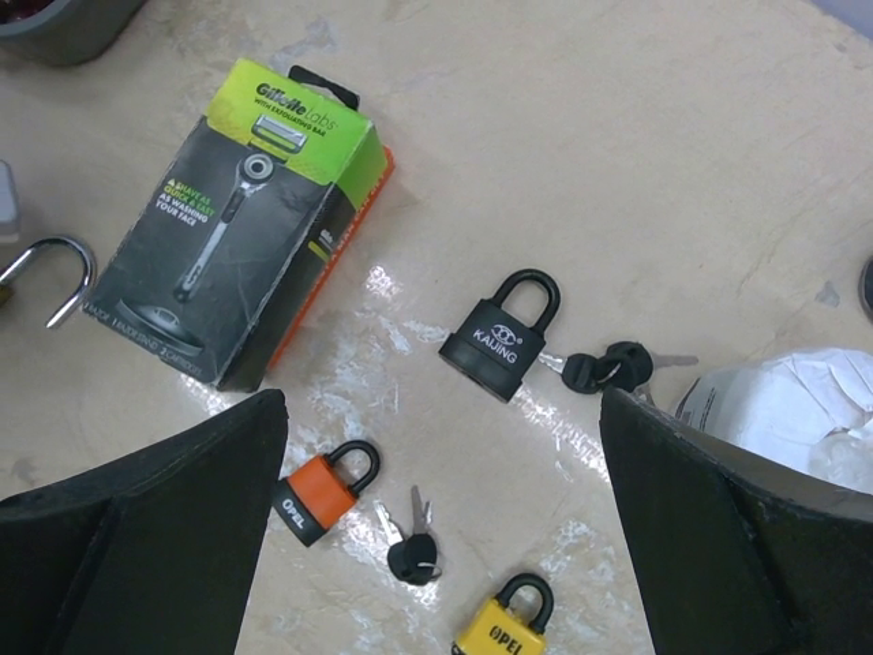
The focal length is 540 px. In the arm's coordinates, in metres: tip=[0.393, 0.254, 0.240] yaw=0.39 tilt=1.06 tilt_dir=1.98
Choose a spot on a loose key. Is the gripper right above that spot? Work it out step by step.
Loose key: pixel (413, 553)
Where the gripper would land: (458, 421)
Offset right in the picture ~ -0.028 m
Offset up in the picture ~ -0.085 m
Picture right, in the arm's axes = (cos(yaw), sin(yaw)) = (cos(0.39), sin(0.39)) = (0.925, 0.380)
Picture up, in the arm's axes = (-sin(yaw), cos(yaw)) = (-0.380, 0.925)
Move = offset right * picture right + offset up * picture up = -0.028 * (0.925, 0.380) + (-0.085) * (-0.380, 0.925) = (0.006, -0.089) m
Goal = tip + move = (0.393, 0.254) + (0.006, -0.089) = (0.399, 0.165) m
Distance to move = sqrt(0.006**2 + (-0.089)**2) = 0.089 m
Lined up (within 0.02 m)? 0.089 >= 0.02, so no
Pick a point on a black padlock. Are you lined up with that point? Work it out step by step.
Black padlock: pixel (497, 341)
Where the gripper would land: (458, 421)
Offset right in the picture ~ 0.026 m
Offset up in the picture ~ 0.050 m
Picture right, in the arm's axes = (cos(yaw), sin(yaw)) = (cos(0.39), sin(0.39)) = (0.925, 0.380)
Picture up, in the arm's axes = (-sin(yaw), cos(yaw)) = (-0.380, 0.925)
Move = offset right * picture right + offset up * picture up = 0.026 * (0.925, 0.380) + 0.050 * (-0.380, 0.925) = (0.005, 0.056) m
Goal = tip + move = (0.393, 0.254) + (0.005, 0.056) = (0.398, 0.310) m
Distance to move = sqrt(0.005**2 + 0.056**2) = 0.056 m
Lined up (within 0.02 m)? 0.056 >= 0.02, so no
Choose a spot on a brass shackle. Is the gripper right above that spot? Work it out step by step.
Brass shackle: pixel (89, 265)
Where the gripper would land: (458, 421)
Offset right in the picture ~ -0.272 m
Offset up in the picture ~ 0.113 m
Picture right, in the arm's axes = (cos(yaw), sin(yaw)) = (cos(0.39), sin(0.39)) = (0.925, 0.380)
Picture up, in the arm's axes = (-sin(yaw), cos(yaw)) = (-0.380, 0.925)
Move = offset right * picture right + offset up * picture up = -0.272 * (0.925, 0.380) + 0.113 * (-0.380, 0.925) = (-0.295, 0.001) m
Goal = tip + move = (0.393, 0.254) + (-0.295, 0.001) = (0.098, 0.255) m
Distance to move = sqrt((-0.295)**2 + 0.001**2) = 0.295 m
Lined up (within 0.02 m)? 0.295 >= 0.02, so no
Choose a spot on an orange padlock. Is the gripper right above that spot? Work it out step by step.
Orange padlock: pixel (317, 498)
Where the gripper would land: (458, 421)
Offset right in the picture ~ -0.091 m
Offset up in the picture ~ -0.050 m
Picture right, in the arm's axes = (cos(yaw), sin(yaw)) = (cos(0.39), sin(0.39)) = (0.925, 0.380)
Picture up, in the arm's axes = (-sin(yaw), cos(yaw)) = (-0.380, 0.925)
Move = offset right * picture right + offset up * picture up = -0.091 * (0.925, 0.380) + (-0.050) * (-0.380, 0.925) = (-0.065, -0.081) m
Goal = tip + move = (0.393, 0.254) + (-0.065, -0.081) = (0.328, 0.173) m
Distance to move = sqrt((-0.065)**2 + (-0.081)**2) = 0.104 m
Lined up (within 0.02 m)? 0.104 >= 0.02, so no
